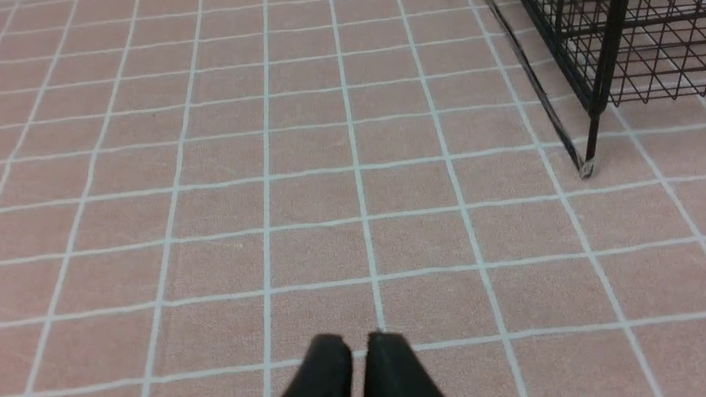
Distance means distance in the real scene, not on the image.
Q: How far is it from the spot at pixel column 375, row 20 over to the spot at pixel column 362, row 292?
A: about 25.8 cm
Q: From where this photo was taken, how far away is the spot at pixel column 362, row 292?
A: about 32.5 cm
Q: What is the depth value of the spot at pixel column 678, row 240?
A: about 33.7 cm
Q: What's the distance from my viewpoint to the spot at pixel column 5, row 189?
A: about 39.5 cm
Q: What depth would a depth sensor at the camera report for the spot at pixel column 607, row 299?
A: about 31.4 cm
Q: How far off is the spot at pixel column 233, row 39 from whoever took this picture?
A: about 50.8 cm
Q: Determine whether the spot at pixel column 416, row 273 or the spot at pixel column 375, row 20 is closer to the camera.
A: the spot at pixel column 416, row 273
